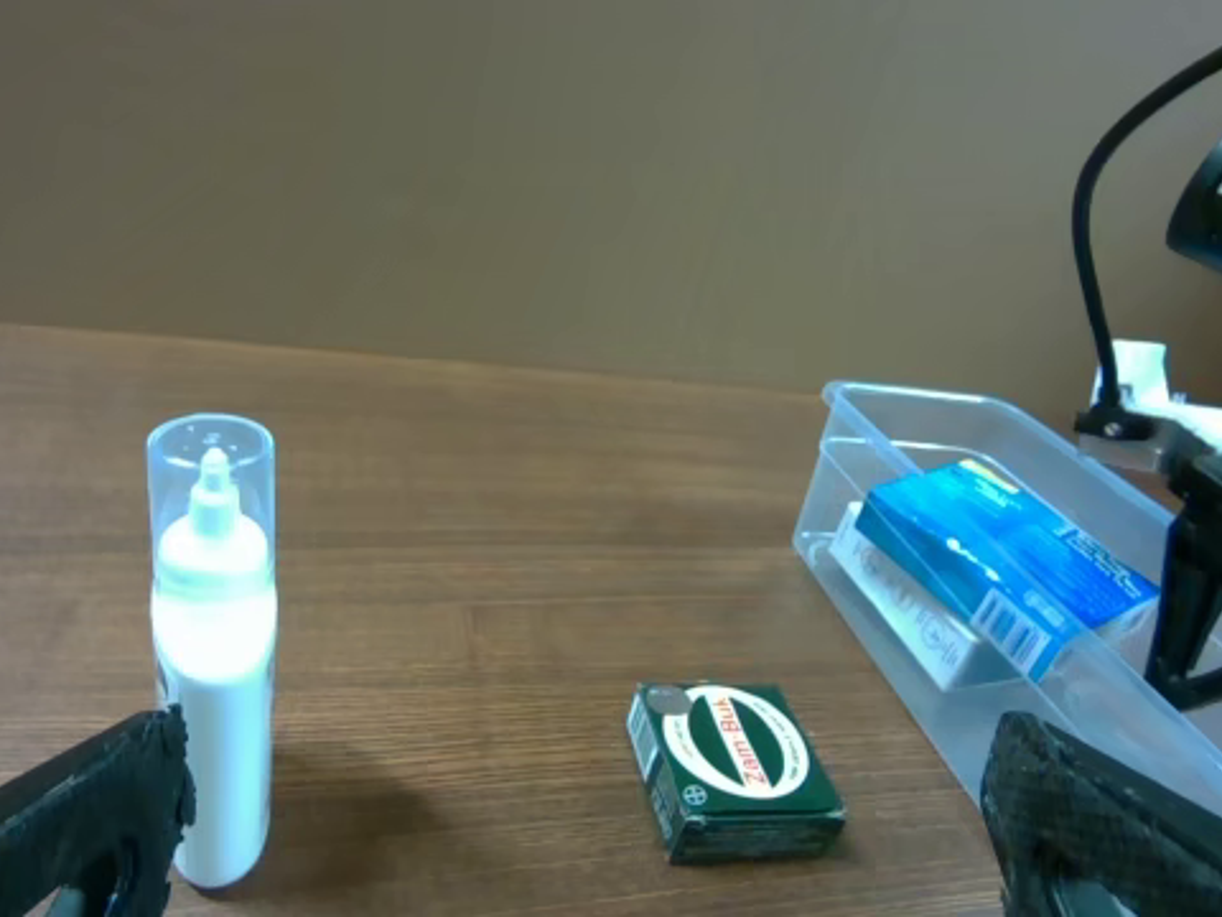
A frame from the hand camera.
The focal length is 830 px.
Since the green box at [739, 790] won't move, the bottle must go to the right in the image to meet it.
Toward the green box at [739, 790], the bottle must move in the image in this vertical direction: down.
